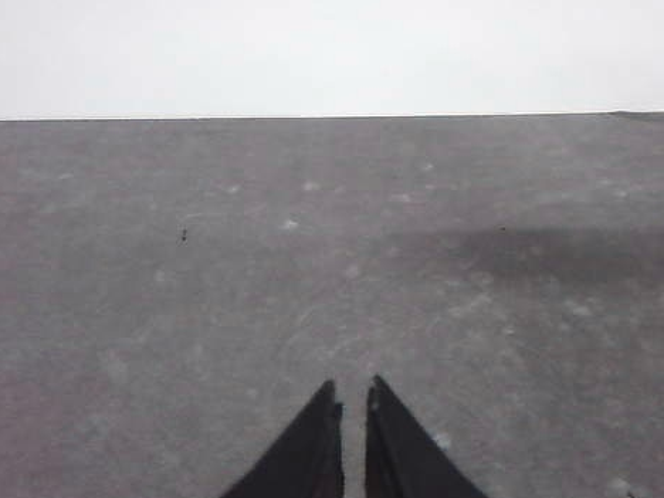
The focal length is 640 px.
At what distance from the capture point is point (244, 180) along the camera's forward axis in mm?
564

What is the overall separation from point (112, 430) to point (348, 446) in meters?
0.109

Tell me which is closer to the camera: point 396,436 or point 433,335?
point 396,436

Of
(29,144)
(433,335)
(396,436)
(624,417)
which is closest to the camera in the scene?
(396,436)

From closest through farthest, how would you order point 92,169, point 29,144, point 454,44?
point 92,169 → point 29,144 → point 454,44

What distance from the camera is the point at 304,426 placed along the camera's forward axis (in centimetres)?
10.7

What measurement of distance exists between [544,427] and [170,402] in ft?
0.586

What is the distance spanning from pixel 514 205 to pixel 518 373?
21.8 cm

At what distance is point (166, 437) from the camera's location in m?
0.297

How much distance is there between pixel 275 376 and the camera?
33.3 cm

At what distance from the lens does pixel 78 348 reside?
1.170 feet

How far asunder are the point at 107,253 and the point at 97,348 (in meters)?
0.110

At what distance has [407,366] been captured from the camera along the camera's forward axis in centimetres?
33.9

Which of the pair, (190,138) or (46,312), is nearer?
(46,312)

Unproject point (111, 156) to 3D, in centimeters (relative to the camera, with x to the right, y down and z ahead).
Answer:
(-20.7, -8.7, 61.5)

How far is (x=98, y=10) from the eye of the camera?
667mm

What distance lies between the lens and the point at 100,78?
69.8 centimetres

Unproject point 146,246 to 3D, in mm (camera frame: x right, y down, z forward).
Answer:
(-130, -2, 458)

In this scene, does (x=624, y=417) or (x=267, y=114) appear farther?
(x=267, y=114)

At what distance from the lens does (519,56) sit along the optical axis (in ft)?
2.322

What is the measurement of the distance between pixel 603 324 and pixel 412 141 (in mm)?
333

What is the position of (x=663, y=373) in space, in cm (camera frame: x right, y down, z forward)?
(17.3, 6.5, 33.4)

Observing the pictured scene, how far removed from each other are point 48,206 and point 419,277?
30.2 cm
